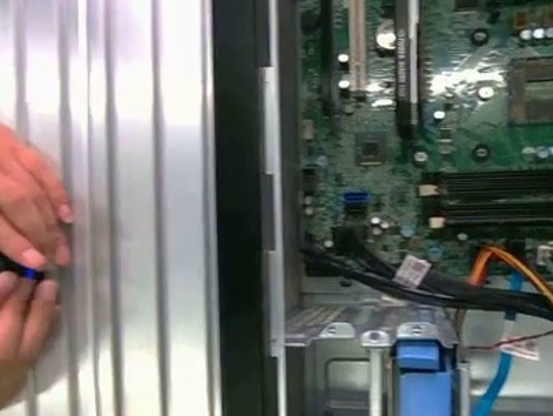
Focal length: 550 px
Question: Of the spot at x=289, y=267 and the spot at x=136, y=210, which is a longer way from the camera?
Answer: spot at x=136, y=210

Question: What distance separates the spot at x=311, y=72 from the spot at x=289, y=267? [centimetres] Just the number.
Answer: 14.5

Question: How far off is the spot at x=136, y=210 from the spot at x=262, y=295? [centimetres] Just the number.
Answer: 23.6

